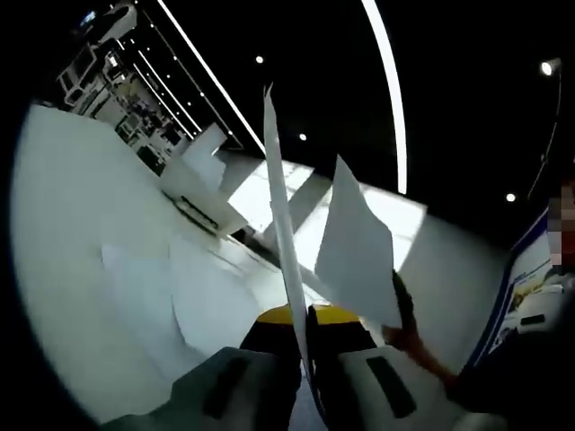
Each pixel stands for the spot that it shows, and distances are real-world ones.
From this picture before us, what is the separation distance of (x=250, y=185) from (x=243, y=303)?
448.3 centimetres

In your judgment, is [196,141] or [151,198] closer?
[151,198]

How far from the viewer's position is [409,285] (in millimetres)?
2050

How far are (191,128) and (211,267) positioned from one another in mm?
6940

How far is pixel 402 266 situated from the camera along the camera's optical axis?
224.4 cm

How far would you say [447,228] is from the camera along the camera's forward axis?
2236 mm

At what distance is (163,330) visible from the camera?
4.08 inches

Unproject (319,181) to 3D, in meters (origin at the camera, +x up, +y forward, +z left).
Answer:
(0.689, 3.751, -0.335)

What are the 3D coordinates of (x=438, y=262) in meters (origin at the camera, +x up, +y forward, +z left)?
(-0.629, 2.035, -1.846)

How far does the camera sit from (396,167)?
2.895 meters

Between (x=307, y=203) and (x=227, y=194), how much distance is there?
2407mm

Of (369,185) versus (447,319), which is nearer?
(447,319)

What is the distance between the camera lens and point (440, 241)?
2189mm

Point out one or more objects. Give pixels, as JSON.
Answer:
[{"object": "white table", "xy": [72, 206]}]

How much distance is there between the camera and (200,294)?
223mm

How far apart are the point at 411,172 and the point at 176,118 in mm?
7112

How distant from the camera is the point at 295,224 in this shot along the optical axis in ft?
10.907

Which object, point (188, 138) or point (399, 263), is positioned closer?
point (399, 263)
